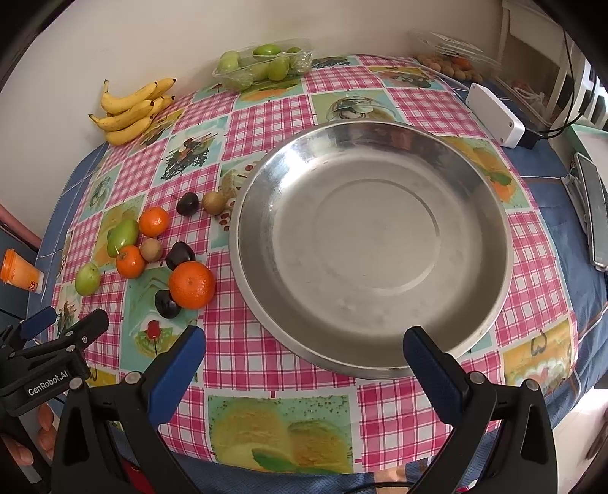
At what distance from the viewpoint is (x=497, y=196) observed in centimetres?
14.7

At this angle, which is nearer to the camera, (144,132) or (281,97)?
(281,97)

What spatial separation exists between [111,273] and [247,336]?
0.722 feet

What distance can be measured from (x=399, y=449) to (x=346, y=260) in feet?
0.517

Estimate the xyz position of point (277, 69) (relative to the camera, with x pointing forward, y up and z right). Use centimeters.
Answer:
(30.5, 33.6, -4.4)

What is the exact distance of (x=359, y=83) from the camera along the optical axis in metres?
0.288

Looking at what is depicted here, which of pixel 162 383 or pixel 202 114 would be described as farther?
pixel 202 114

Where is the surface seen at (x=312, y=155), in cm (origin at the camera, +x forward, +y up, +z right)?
(21.9, 10.7, 1.0)

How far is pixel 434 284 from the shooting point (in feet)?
0.541

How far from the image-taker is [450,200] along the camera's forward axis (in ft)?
0.613

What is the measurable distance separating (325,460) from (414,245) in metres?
0.186

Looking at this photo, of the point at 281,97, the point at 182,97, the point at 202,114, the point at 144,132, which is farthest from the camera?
the point at 182,97

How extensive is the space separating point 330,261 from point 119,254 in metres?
0.221

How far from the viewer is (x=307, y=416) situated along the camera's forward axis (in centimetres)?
14.2

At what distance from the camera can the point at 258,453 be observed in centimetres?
13.2

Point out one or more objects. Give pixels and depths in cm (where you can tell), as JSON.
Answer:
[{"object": "large empty metal plate", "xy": [372, 247], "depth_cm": 18.6}, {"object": "clear container", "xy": [449, 56]}, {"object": "cherry", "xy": [166, 303], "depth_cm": 18.0}, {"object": "white box", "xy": [494, 114]}]

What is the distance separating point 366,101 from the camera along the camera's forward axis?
0.267 m

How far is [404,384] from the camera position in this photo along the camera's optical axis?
0.139 m
